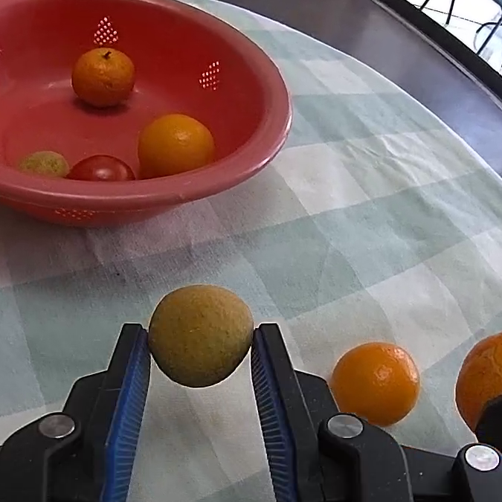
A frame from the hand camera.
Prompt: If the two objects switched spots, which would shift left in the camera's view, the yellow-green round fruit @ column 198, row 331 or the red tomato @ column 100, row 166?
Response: the yellow-green round fruit

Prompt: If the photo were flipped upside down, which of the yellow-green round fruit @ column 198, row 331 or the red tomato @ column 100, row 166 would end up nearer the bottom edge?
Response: the red tomato

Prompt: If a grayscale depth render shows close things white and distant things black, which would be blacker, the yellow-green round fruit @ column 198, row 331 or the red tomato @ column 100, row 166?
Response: the red tomato

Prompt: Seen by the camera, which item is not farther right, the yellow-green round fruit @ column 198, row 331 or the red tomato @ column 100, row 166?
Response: the red tomato

